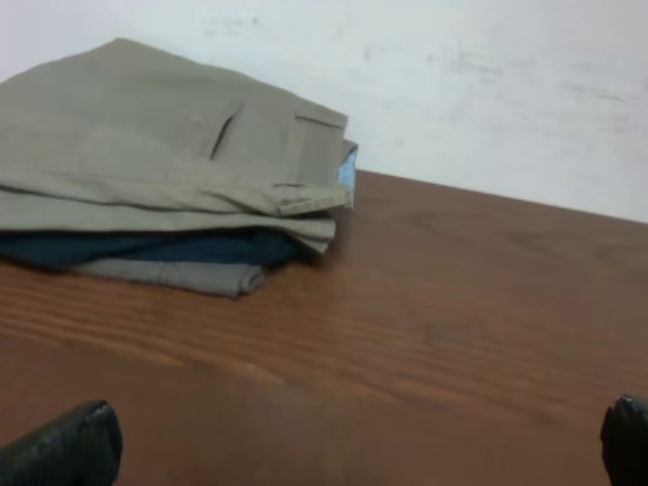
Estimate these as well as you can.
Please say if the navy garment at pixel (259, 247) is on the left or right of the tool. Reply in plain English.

The navy garment at pixel (259, 247) lies to the gripper's left.

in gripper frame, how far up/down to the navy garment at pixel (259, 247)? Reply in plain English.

The up/down move of the end effector in its own frame that lines it up with the navy garment at pixel (259, 247) is 0.096m down.

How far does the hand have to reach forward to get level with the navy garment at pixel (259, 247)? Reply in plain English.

Counting only the direction the gripper points, the navy garment at pixel (259, 247) is ahead of the jaw tips by 0.265m.

